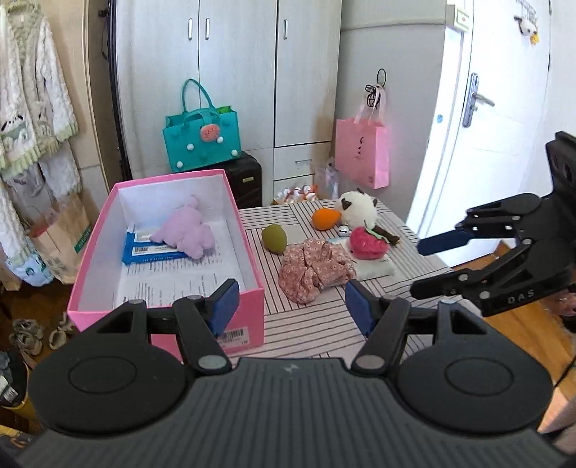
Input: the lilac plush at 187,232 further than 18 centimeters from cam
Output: Yes
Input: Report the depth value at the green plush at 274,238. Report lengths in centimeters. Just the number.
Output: 42.2
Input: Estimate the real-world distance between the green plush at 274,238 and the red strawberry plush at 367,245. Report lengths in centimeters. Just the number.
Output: 14.4
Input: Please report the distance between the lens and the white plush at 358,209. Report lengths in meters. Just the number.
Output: 0.465
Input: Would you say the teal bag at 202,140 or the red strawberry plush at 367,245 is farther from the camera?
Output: teal bag
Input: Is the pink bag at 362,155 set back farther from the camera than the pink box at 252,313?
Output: Yes
